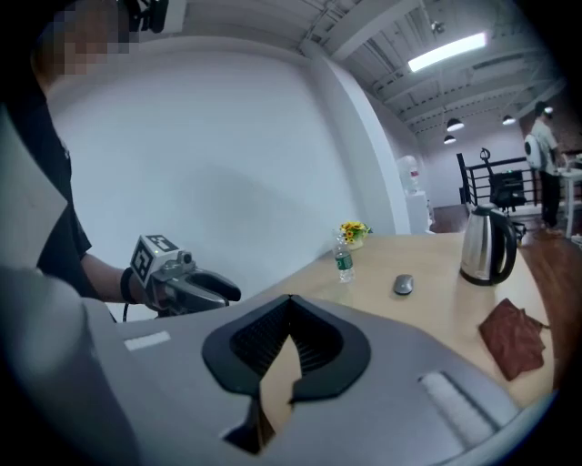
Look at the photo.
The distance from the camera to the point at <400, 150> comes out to 259.9 cm.
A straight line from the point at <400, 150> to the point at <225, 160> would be 397.0 cm long.
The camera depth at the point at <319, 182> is 93.2 cm.
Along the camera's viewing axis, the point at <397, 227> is 107.1 cm out.
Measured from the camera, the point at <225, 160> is 62.6 cm away.
